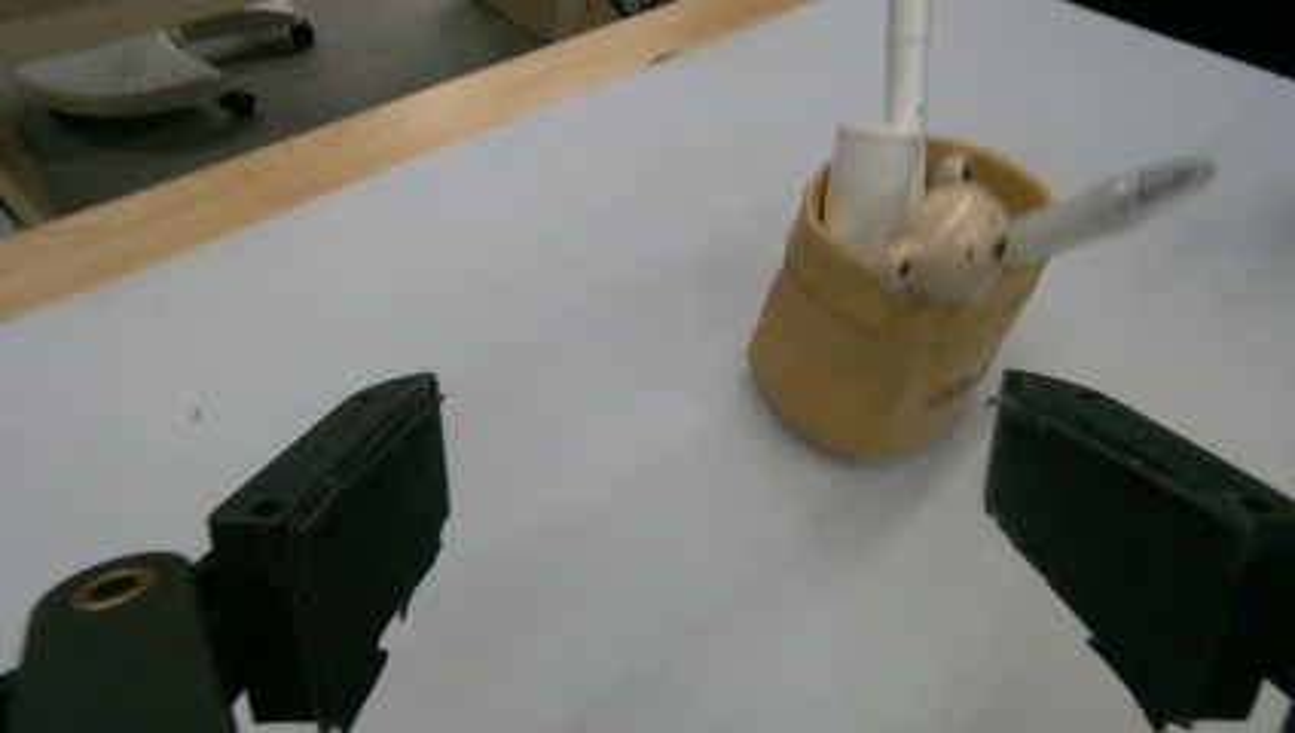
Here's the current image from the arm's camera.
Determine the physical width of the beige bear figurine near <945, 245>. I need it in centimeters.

2.4 cm

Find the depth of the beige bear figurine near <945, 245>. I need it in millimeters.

149 mm

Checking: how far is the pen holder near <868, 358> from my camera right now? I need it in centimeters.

18.8 cm

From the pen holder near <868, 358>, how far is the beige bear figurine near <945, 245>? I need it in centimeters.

4.7 cm

